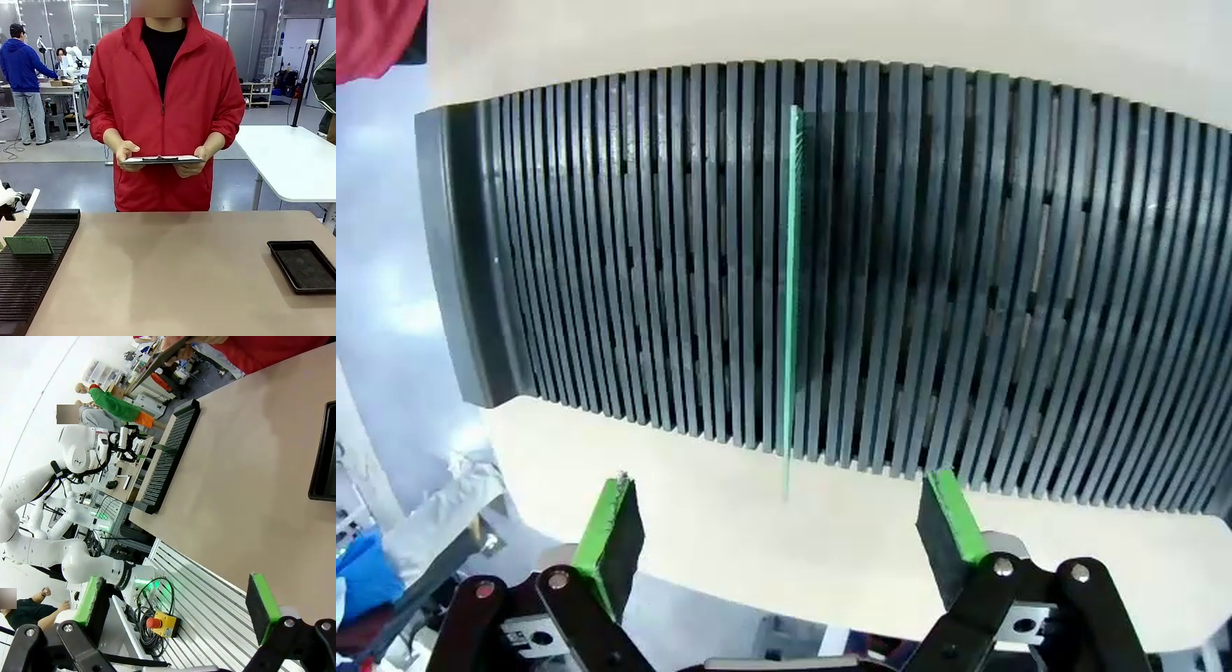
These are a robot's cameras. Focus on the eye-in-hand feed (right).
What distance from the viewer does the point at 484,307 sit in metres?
0.255

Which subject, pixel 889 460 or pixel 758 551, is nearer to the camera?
pixel 889 460

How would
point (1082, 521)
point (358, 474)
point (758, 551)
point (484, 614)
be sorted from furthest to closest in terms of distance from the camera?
point (358, 474), point (758, 551), point (1082, 521), point (484, 614)

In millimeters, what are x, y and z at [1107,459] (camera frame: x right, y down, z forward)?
(151, 54, 199)

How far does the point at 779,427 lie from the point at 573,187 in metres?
0.153

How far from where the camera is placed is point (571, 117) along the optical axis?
20.8cm

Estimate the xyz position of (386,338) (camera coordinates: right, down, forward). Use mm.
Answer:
(-1708, -24, 1708)

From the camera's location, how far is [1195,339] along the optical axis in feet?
0.535

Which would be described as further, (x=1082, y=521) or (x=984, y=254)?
(x=1082, y=521)

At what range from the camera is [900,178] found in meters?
0.180

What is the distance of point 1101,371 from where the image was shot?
0.182m

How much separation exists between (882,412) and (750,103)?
14.2 cm

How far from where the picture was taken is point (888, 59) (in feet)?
0.589

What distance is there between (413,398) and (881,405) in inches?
90.15

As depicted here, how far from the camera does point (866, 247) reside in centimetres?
19.4

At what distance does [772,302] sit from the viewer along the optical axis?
21.5cm

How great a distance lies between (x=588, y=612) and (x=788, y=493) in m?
0.201

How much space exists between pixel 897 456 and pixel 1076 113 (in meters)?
0.168

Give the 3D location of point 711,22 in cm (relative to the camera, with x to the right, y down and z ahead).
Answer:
(-3.1, -14.2, 19.2)

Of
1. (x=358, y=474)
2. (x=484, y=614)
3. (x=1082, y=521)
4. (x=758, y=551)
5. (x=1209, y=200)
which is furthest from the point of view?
(x=358, y=474)

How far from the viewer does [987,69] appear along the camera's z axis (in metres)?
0.169

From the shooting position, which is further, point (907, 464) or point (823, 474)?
point (823, 474)

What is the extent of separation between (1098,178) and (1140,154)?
2.0cm
